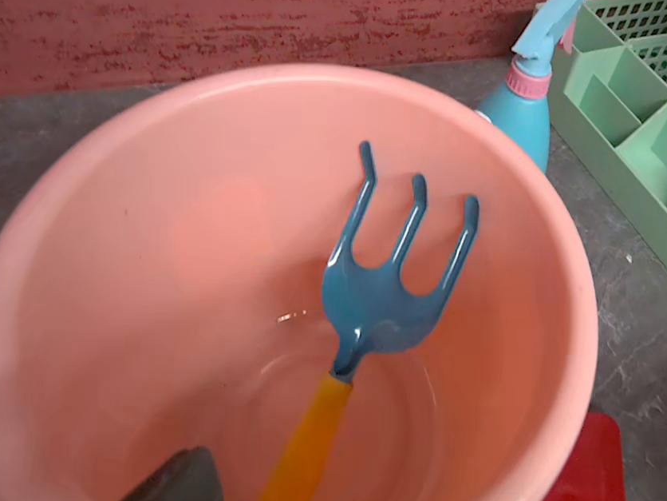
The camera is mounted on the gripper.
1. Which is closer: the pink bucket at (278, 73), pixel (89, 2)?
pink bucket at (278, 73)
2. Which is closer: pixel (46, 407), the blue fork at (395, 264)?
pixel (46, 407)
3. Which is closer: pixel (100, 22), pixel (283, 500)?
pixel (283, 500)
